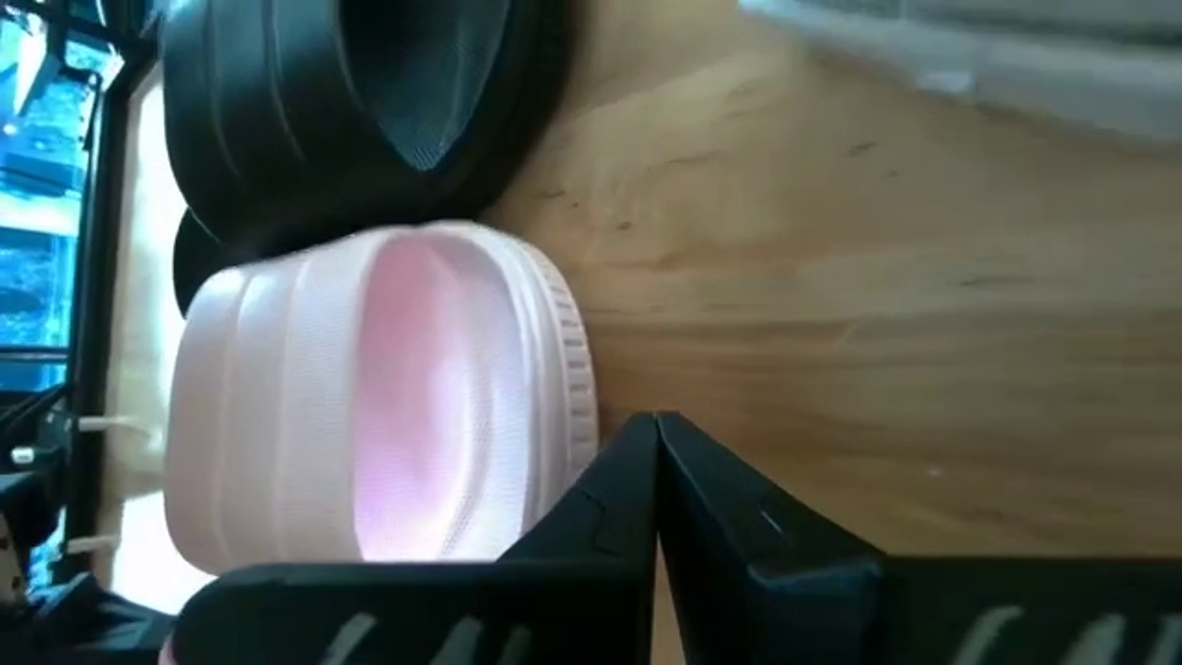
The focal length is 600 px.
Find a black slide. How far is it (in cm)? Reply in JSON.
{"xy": [351, 111], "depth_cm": 16.5}
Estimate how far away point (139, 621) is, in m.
0.314
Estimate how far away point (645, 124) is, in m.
0.155
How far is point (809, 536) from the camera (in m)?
0.064
